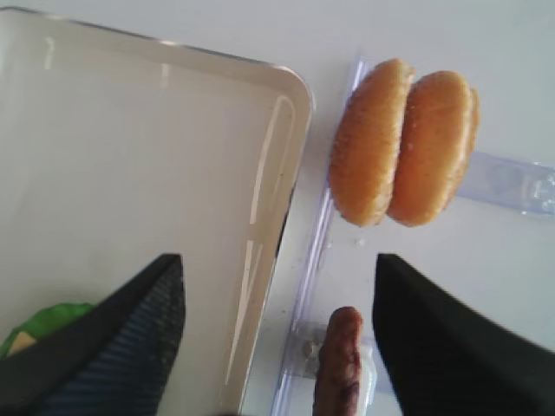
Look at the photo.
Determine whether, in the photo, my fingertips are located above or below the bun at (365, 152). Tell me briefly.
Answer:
The fingertips appear below the bun at (365, 152) in the photo.
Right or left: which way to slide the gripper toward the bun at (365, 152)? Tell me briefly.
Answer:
Right, no doubt.
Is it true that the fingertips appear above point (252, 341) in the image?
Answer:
Yes.
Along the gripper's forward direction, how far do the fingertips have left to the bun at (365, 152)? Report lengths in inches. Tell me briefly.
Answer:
The bun at (365, 152) is 4 inches ahead.
